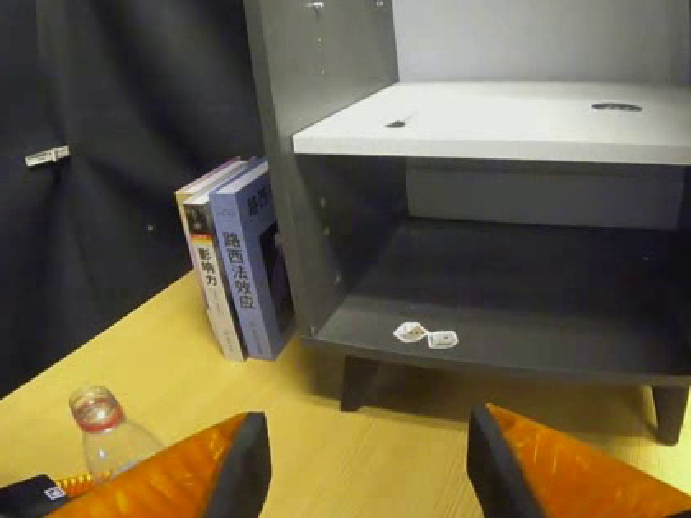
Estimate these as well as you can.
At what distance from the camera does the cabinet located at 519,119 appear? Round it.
37 cm

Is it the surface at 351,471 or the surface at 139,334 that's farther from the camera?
the surface at 139,334

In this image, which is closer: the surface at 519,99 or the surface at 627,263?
the surface at 519,99

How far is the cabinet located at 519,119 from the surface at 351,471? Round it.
37 cm

